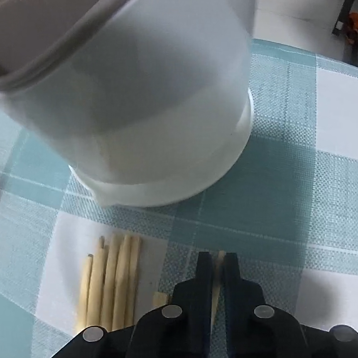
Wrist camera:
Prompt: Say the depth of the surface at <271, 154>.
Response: 13.9 centimetres, roughly.

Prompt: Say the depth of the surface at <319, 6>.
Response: 78.8 centimetres, roughly.

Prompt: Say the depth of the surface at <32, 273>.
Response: 13.6 centimetres, roughly.

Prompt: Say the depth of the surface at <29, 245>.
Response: 14.3 centimetres, roughly.

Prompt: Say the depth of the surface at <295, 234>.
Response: 12.1 centimetres, roughly.

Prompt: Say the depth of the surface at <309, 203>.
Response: 12.6 centimetres, roughly.

